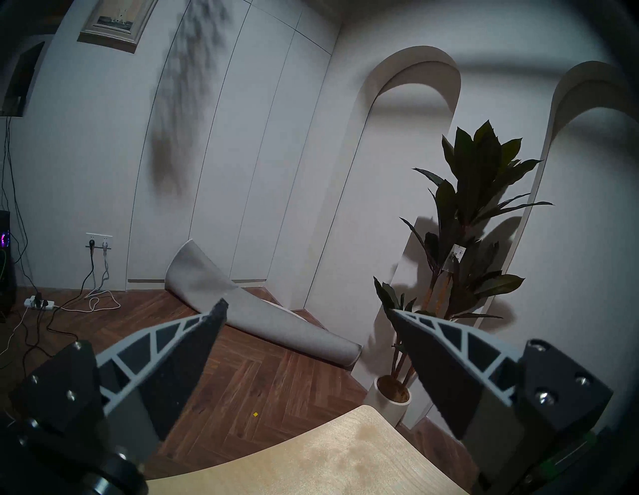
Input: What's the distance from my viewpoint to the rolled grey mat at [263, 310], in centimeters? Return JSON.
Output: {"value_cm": 168.0}
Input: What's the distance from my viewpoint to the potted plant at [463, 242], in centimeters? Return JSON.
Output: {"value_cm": 100.9}
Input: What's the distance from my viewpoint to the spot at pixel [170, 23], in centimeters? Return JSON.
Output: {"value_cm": 117.1}
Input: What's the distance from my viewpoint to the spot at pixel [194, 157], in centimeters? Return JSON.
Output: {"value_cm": 161.0}
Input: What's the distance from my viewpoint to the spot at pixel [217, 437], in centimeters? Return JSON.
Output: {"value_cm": 87.9}
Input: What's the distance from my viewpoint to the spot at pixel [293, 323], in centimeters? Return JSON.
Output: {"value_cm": 163.1}
